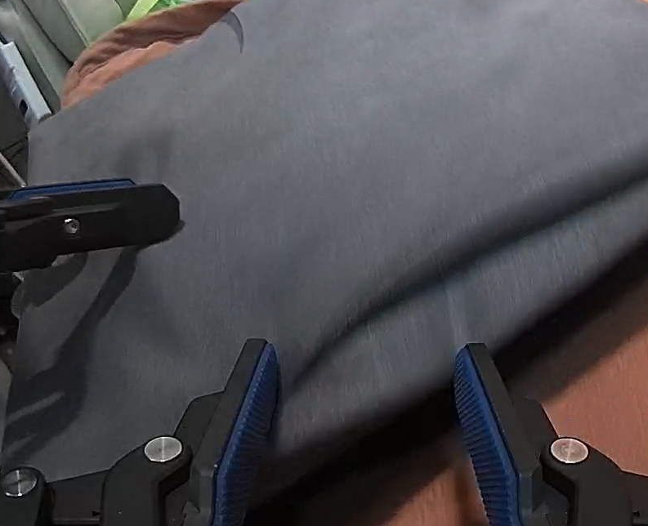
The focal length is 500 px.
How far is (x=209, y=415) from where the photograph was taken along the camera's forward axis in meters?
0.095

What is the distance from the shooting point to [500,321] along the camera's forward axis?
13.4 cm

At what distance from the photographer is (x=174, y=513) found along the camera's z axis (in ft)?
0.232

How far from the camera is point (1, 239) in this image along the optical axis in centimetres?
13.8

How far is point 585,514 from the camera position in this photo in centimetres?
6.2

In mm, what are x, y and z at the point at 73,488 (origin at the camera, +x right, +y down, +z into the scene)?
(-44, 40, 76)

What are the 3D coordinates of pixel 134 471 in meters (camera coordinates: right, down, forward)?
(-0.031, 0.035, 0.075)

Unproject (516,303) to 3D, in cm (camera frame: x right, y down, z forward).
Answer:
(5.3, 1.2, 13.5)

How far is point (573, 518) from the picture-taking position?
0.207 ft

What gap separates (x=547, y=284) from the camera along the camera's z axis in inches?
5.32

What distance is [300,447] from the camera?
12.9 centimetres

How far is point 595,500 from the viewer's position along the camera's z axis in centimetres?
6.5
